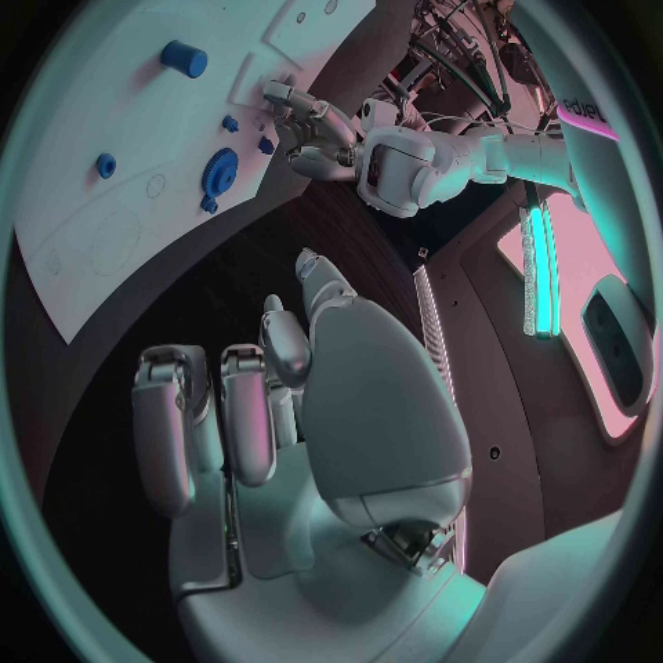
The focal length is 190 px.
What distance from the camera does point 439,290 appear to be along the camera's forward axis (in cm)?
218.2

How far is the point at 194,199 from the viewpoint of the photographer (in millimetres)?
191

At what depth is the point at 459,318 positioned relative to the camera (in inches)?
66.74

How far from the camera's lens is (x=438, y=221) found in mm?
2415

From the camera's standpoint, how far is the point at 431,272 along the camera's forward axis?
252.5 cm

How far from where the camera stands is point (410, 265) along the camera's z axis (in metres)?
2.78

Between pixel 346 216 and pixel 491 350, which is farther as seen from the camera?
pixel 346 216

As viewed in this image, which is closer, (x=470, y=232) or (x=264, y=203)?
(x=264, y=203)

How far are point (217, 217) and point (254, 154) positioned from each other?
0.12 meters

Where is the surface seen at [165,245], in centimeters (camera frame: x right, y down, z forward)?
(-22.3, -9.6, 18.9)

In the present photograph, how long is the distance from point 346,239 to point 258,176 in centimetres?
133.1

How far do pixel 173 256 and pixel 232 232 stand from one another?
0.19m

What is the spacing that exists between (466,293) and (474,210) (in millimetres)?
1479

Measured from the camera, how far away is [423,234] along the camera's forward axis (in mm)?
2544

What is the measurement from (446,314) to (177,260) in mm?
2313

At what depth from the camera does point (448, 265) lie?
7.433 feet

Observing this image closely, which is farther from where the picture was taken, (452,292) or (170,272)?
(452,292)

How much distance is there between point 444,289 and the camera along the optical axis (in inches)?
83.49

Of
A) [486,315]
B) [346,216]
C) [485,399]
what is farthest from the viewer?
[346,216]

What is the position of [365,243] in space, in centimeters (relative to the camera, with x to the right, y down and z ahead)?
(42.0, -76.1, 190.6)

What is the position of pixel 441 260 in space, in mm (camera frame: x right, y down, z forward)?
(1773, -882, 2481)

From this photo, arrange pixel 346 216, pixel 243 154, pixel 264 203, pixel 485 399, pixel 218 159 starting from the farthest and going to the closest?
pixel 346 216 → pixel 485 399 → pixel 264 203 → pixel 243 154 → pixel 218 159

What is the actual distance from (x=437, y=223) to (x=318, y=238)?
233.9cm
